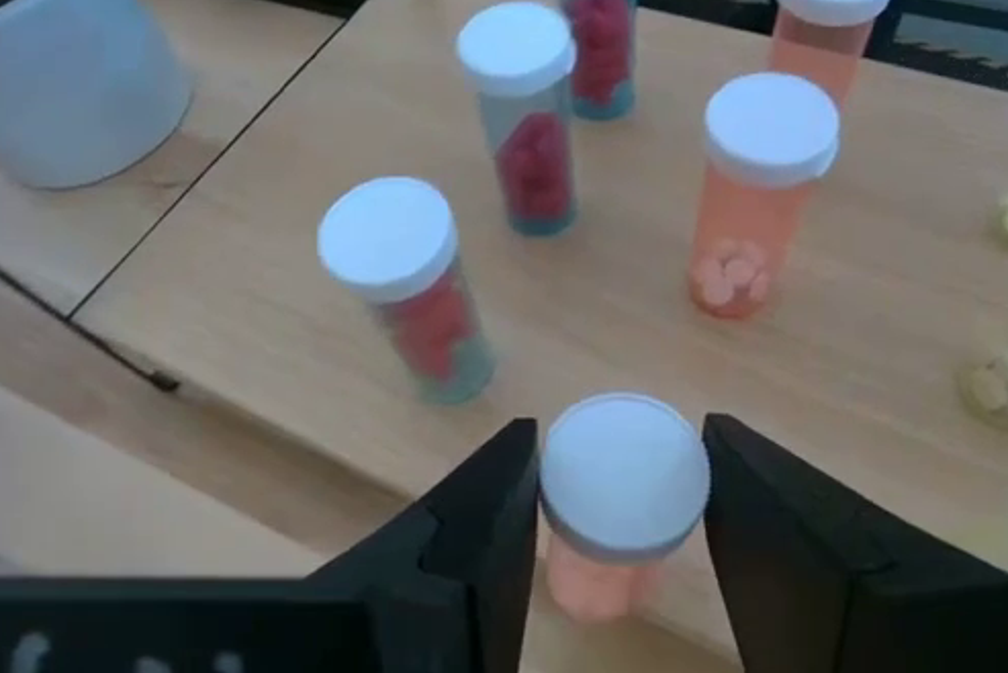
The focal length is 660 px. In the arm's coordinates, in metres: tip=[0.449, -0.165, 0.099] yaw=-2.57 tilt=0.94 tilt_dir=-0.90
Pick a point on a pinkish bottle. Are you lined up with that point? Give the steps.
Pinkish bottle: at (612, 504)
Going straight down, the gripper lands at: (619, 445)
Gap right in the picture ≈ -0.001 m
Gap up in the picture ≈ -0.016 m
Picture right, in the arm's axes = (cos(yaw), sin(yaw)) = (cos(-2.57), sin(-2.57)) = (-0.841, -0.541)
Picture up, in the arm's axes = (-sin(yaw), cos(yaw)) = (0.541, -0.841)
Move = gap right × picture right + gap up × picture up = -0.001 × (-0.841, -0.541) + (-0.016) × (0.541, -0.841) = (-0.008, 0.014) m
New position = tip + move = (0.449, -0.165) + (-0.008, 0.014) = (0.441, -0.151) m
Distance to move = √((-0.008)² + 0.014²) = 0.016 m
Lined up (within 0.02 m)? 0.016 < 0.02, so yes
